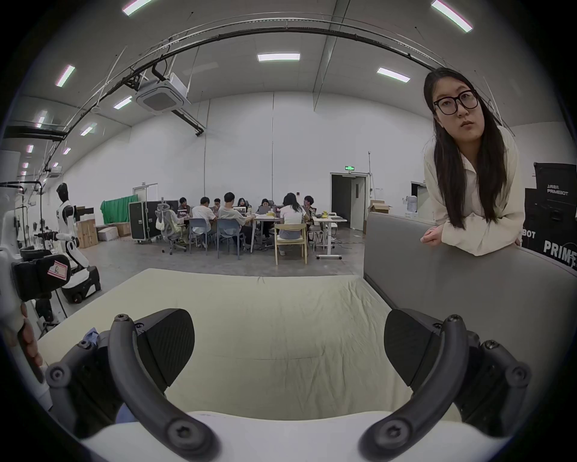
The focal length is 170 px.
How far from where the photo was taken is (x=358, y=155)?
4.80 metres

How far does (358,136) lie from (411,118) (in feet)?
7.93

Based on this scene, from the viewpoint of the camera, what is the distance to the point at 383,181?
16.158 feet

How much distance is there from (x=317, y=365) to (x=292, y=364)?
94mm

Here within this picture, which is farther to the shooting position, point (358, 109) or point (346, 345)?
point (358, 109)

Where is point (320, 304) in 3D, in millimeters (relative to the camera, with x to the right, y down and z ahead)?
(188, 427, 931)

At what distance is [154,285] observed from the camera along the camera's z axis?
100.3cm

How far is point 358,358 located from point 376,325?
0.810 feet

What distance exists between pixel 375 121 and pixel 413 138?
1.52 meters

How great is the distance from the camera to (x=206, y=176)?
198.64 inches

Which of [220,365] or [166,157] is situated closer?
[220,365]

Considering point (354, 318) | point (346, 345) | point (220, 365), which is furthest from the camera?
point (354, 318)

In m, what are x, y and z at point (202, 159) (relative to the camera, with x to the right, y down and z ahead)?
(-2.858, -2.380, 4.891)

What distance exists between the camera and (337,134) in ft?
15.35

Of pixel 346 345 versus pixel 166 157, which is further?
pixel 166 157

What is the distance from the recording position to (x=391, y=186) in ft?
16.15

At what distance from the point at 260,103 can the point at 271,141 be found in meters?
1.45

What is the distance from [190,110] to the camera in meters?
4.43

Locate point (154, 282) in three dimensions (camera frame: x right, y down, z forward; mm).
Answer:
(-1050, 403, 1041)

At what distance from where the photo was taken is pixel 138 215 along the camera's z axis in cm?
395.0

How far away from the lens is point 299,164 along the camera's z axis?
4.97 metres

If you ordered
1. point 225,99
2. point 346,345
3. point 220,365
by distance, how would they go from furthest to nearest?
point 225,99 > point 346,345 > point 220,365

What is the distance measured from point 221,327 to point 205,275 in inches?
26.68
